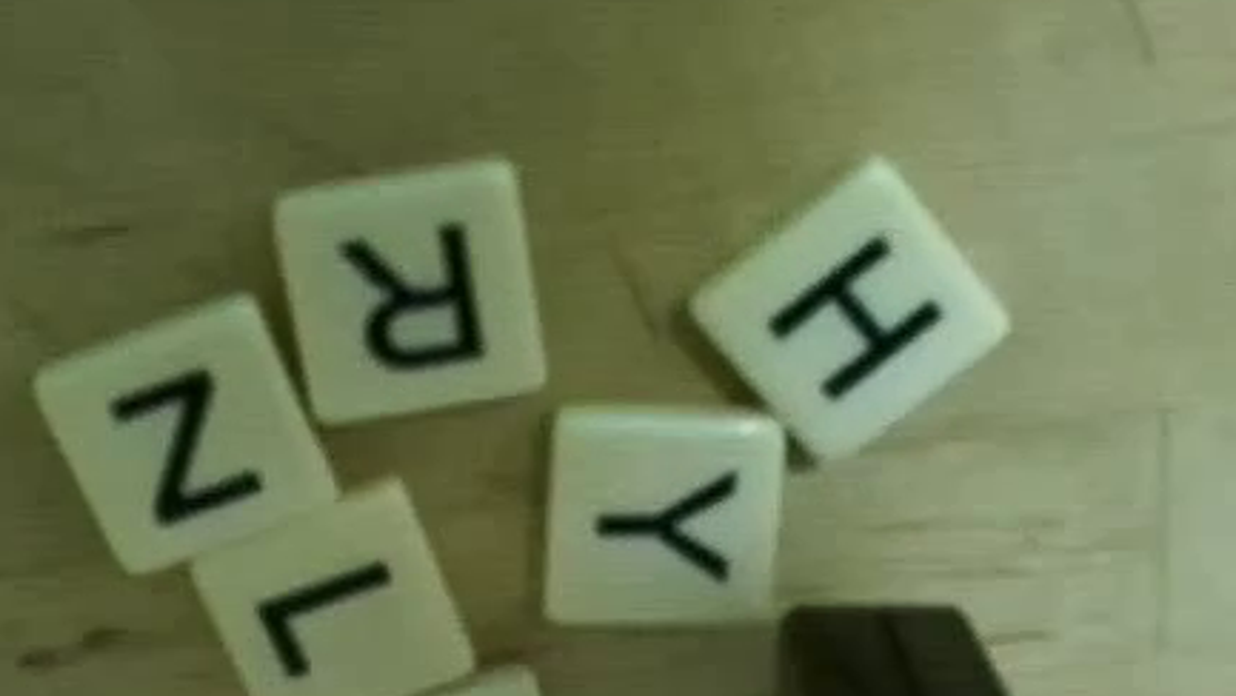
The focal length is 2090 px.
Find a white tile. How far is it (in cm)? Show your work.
Pixel: (846, 318)
Opposite edges: (755, 390), (950, 241)
Apparent size = √((950 - 755)² + (390 - 241)²) = 245 px
Actual size ≈ 1.9 cm
Depth = focal length · actual size / apparent size = 2090 · 1.9 / 245 = 16.2 cm
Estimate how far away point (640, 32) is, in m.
0.157
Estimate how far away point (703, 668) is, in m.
0.182
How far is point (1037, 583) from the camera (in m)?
0.180
